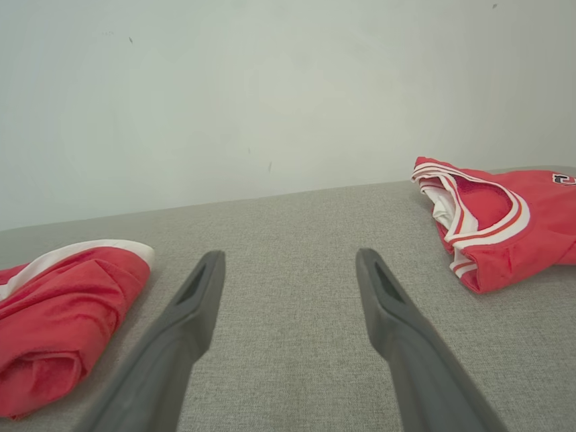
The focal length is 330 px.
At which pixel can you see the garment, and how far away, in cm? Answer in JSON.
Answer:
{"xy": [27, 319], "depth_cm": 21.2}

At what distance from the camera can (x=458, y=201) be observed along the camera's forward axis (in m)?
0.283

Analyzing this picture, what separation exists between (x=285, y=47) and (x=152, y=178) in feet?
1.149

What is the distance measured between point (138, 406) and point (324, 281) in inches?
8.70

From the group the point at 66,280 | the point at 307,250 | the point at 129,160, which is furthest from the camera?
the point at 129,160

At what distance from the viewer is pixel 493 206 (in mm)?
281

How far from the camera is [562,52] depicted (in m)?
0.515

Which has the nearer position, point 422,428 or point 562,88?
point 422,428

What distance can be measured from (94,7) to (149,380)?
0.687 m

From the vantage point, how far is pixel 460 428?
5.2 cm

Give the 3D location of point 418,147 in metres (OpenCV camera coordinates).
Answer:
(0.234, -0.122, 0.598)

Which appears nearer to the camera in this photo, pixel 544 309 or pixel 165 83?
pixel 544 309

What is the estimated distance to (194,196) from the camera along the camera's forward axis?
2.237ft

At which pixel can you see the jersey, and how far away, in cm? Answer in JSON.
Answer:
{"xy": [570, 226], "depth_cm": 24.7}

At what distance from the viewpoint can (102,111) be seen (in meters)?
0.634

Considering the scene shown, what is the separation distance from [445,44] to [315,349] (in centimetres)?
53.4

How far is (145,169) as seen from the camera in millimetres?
670

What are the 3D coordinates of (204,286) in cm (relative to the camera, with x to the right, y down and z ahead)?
(-2.3, 2.0, 9.1)

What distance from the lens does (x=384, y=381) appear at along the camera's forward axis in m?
0.184
